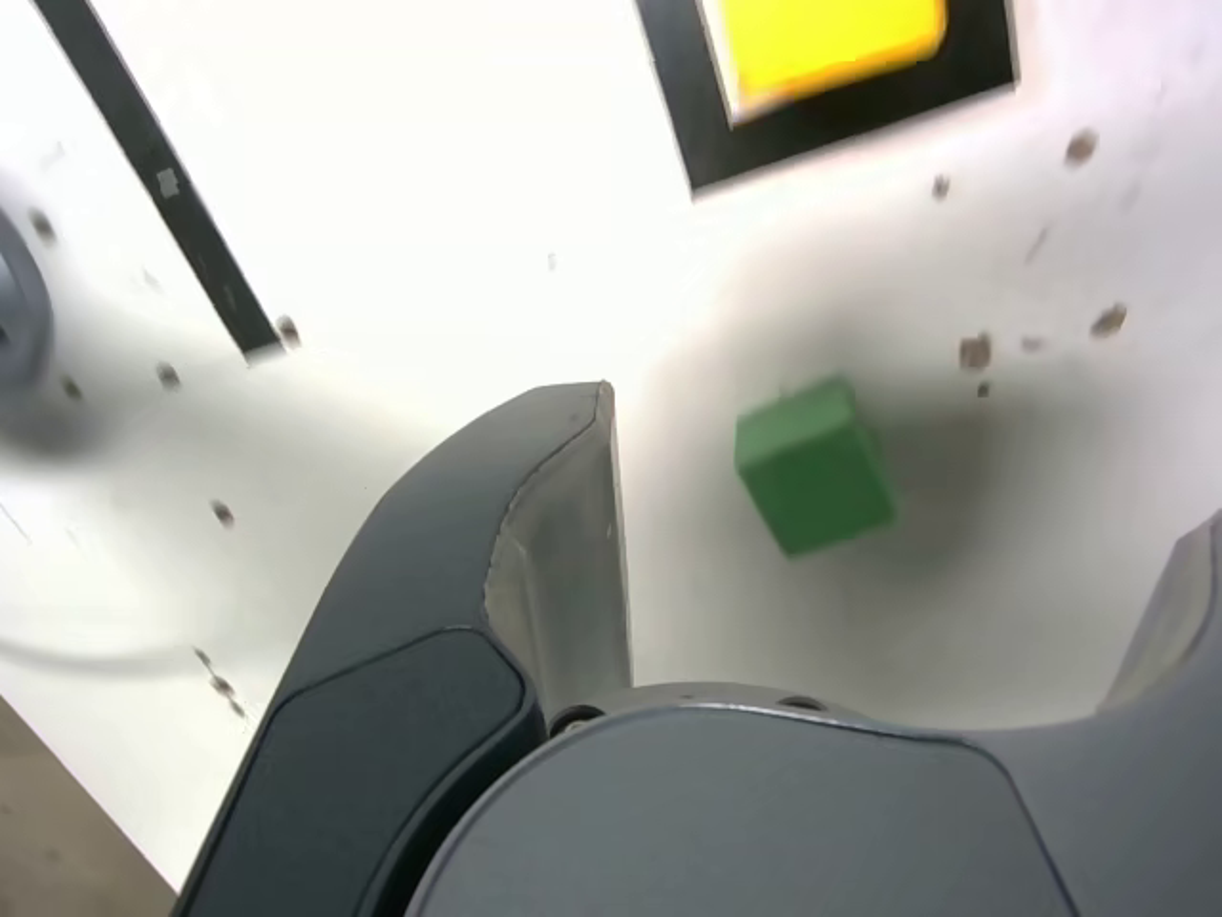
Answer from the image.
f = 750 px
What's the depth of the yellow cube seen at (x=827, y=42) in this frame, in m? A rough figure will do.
0.20 m
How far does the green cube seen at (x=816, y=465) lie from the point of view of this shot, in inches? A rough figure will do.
9 in
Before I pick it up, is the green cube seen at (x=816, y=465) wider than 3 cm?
Yep
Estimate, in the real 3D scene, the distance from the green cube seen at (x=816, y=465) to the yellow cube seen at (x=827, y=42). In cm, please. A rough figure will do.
12 cm
